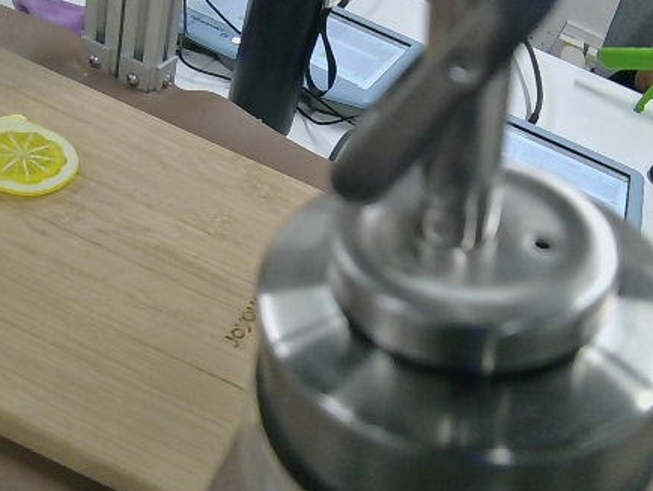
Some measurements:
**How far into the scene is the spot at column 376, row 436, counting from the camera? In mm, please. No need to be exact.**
The spot at column 376, row 436 has a depth from the camera of 148 mm.

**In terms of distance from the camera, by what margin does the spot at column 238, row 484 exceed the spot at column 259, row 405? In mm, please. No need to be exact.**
The spot at column 238, row 484 sits deeper in the scene than the spot at column 259, row 405, by 155 mm.

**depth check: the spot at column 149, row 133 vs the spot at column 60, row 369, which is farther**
Between the spot at column 60, row 369 and the spot at column 149, row 133, the one that lies farther from the camera is the spot at column 149, row 133.

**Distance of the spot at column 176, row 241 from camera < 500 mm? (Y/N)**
Y

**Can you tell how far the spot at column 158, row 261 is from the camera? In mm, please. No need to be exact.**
The camera sees the spot at column 158, row 261 at a depth of 396 mm.

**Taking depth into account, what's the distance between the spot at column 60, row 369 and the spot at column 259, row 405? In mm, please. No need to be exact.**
Between the spot at column 60, row 369 and the spot at column 259, row 405, the distance is 190 mm.

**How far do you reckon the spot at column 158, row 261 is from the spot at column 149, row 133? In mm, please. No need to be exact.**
The spot at column 158, row 261 and the spot at column 149, row 133 are 120 mm apart.

